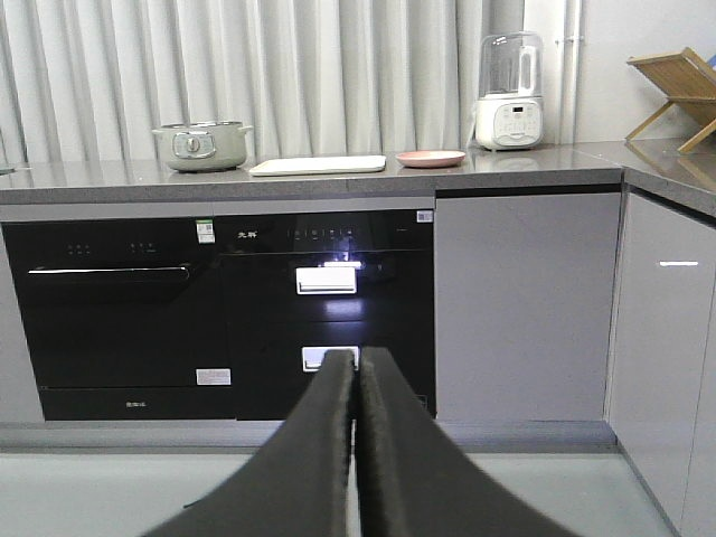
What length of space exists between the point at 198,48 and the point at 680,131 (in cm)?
170.0

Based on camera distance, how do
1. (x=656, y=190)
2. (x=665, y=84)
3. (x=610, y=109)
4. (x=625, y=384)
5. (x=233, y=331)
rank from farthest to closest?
(x=610, y=109) → (x=665, y=84) → (x=233, y=331) → (x=625, y=384) → (x=656, y=190)

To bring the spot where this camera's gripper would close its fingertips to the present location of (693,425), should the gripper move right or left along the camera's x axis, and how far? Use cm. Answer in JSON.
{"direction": "right", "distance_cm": 66.3}

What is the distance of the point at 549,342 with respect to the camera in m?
1.52

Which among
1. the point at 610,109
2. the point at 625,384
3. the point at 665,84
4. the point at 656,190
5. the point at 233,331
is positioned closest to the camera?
the point at 656,190

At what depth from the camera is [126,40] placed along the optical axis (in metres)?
1.99

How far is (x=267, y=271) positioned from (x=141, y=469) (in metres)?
0.70

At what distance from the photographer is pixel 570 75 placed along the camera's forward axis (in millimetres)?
1885

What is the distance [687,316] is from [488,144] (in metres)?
0.89

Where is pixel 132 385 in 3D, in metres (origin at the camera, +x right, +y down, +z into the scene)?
(-0.659, 0.395, 1.640)

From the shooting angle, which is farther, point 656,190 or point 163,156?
point 163,156

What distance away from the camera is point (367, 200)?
4.718 feet

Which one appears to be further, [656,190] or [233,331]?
[233,331]

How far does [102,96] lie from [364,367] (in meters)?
2.24

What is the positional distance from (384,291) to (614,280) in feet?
1.96

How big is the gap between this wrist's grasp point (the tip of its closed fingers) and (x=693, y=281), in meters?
1.16

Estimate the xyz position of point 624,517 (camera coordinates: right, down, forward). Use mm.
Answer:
(649, 648, 1360)

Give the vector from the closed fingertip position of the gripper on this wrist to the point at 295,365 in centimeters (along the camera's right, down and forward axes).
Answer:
(-17.6, 29.8, 147.3)

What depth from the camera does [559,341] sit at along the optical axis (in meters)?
1.52

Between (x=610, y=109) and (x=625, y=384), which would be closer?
(x=625, y=384)

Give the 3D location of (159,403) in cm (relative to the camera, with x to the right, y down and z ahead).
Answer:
(-58.5, 45.1, 165.4)

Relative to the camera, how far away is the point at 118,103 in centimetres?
208.9

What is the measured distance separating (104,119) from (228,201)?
930 millimetres

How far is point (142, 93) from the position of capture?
2.04m

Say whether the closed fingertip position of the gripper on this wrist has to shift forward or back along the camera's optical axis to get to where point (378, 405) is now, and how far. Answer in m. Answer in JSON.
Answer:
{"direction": "back", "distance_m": 0.029}

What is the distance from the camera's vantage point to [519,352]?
153.4 centimetres

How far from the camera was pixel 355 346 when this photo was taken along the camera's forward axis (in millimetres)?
1565
